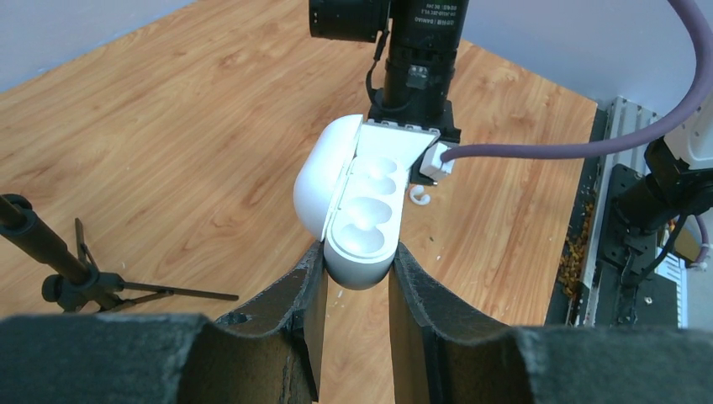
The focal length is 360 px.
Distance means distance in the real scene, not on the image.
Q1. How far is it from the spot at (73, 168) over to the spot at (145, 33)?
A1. Just about 10.7 inches.

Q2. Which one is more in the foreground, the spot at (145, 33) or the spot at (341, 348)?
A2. Should be the spot at (341, 348).

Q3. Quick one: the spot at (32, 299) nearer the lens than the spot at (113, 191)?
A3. Yes

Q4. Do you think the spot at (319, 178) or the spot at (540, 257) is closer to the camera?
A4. the spot at (319, 178)

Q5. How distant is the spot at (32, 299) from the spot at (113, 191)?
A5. 5.0 inches or so.

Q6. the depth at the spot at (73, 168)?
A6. Maybe 16.1 inches.

